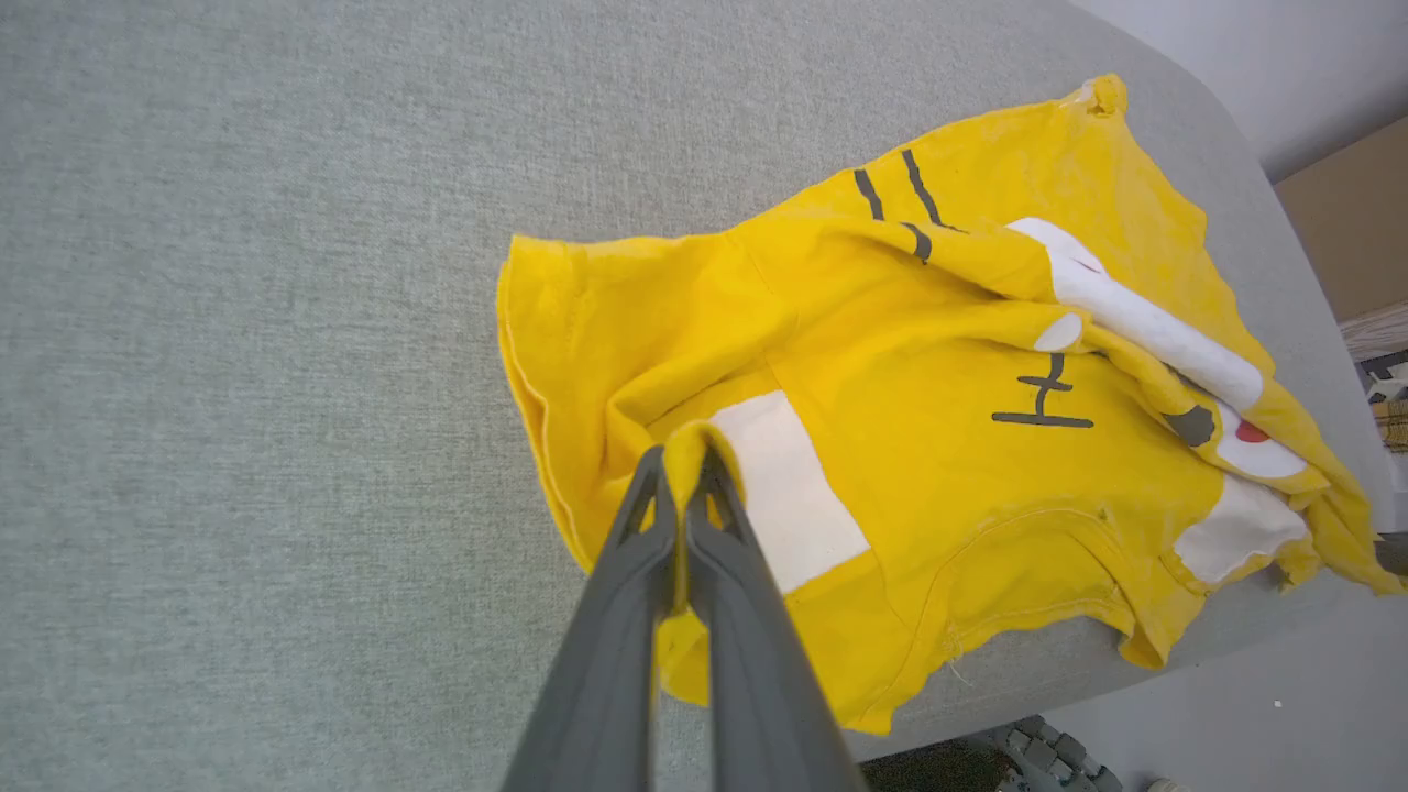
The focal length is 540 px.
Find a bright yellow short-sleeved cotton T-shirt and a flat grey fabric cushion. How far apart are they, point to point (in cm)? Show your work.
Bright yellow short-sleeved cotton T-shirt: pixel (935, 364), depth ~ 20.4 cm
Flat grey fabric cushion: pixel (276, 331), depth ~ 13.6 cm
Gap across the image ~ 19.9 cm
Depth gap = 20.4 - 13.6 = 6.8 cm
Total distance = sqrt(gap across the image**2 + depth gap**2) = sqrt(19.9**2 + 6.8**2) = 21.0 cm
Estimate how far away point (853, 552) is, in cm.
17.3
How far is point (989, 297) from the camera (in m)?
0.209
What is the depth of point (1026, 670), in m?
0.226
